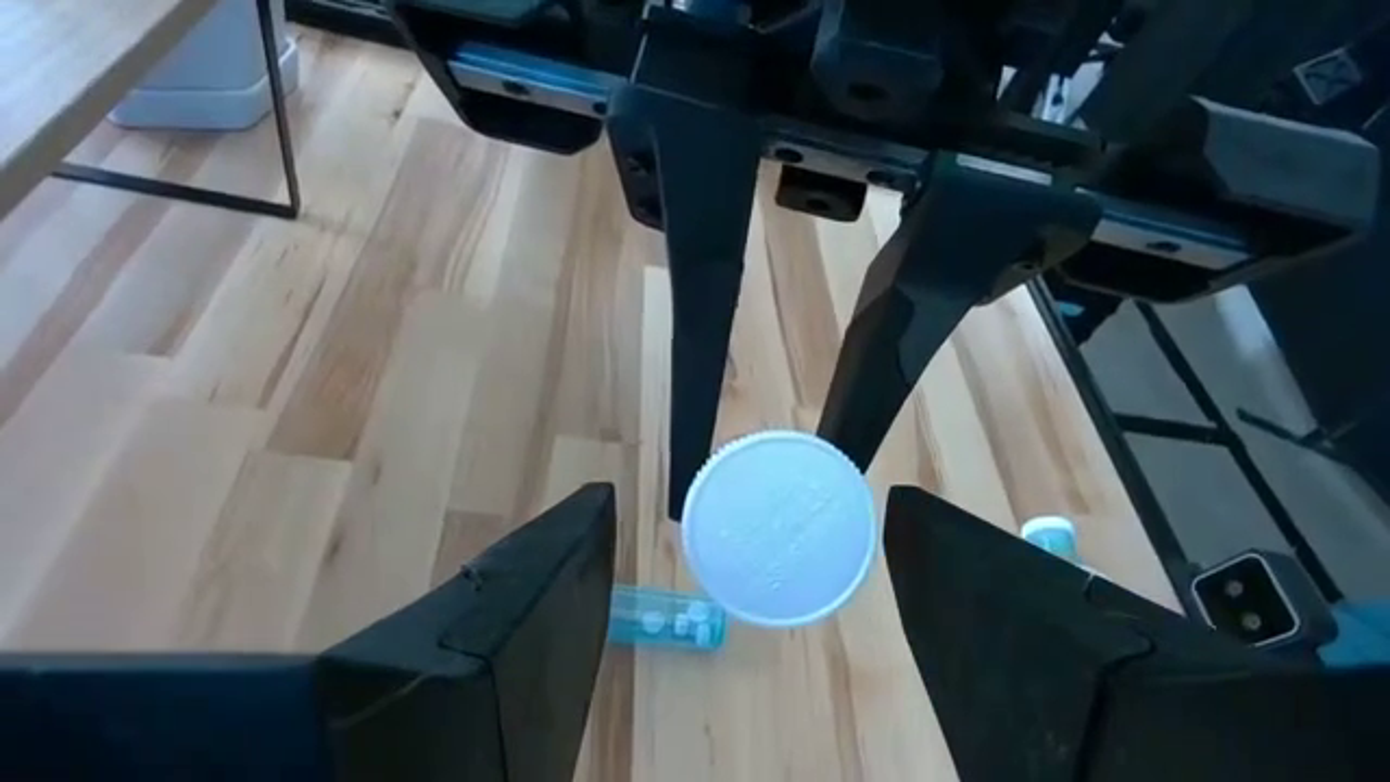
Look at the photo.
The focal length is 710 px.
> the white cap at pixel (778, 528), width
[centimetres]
Around 2.6 cm, I'd say.
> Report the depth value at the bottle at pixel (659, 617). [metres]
Around 0.298 m.
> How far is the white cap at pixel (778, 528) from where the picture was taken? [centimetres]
9.3 cm from the camera.
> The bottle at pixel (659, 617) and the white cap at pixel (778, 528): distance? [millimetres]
I'd say 221 mm.
